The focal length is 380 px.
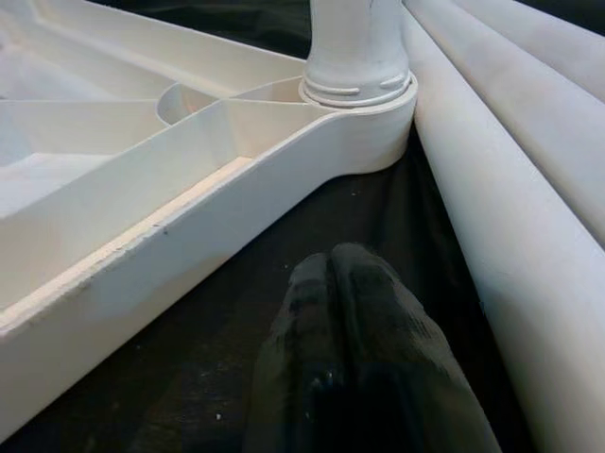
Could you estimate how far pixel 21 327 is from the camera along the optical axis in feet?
0.292

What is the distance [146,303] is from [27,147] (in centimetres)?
15.0

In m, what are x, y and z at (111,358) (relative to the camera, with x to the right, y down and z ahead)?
(-0.056, 0.040, 0.111)

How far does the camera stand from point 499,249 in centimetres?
10.0

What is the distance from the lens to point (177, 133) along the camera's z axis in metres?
0.160

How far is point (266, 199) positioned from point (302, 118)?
0.041 m

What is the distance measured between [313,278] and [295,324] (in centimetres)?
1.4

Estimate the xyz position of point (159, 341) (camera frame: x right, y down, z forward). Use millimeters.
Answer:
(-43, 36, 114)

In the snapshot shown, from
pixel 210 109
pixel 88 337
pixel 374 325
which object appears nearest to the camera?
pixel 374 325

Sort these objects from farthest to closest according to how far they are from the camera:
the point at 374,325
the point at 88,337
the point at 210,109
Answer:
the point at 210,109 → the point at 88,337 → the point at 374,325

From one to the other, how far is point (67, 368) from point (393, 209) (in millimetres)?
121

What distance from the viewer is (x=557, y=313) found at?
0.266 feet

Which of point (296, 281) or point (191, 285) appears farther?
point (191, 285)

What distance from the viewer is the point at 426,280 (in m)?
0.127

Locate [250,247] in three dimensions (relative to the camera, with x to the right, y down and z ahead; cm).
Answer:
(-2.1, 1.0, 15.2)

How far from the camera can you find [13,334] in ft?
0.292

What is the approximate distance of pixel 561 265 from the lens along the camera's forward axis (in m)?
0.087

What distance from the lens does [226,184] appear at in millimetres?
121

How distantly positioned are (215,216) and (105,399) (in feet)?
0.203

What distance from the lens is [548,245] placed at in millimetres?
92

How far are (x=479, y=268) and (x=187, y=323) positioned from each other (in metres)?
0.089

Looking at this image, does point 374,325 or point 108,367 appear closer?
point 374,325
